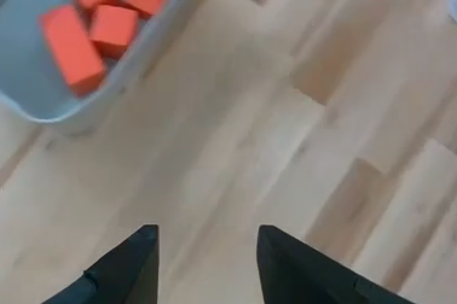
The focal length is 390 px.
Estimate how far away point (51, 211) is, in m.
0.31
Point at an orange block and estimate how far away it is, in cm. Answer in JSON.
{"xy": [75, 54], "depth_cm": 28.7}
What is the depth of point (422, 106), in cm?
32.5
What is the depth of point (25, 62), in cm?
31.6
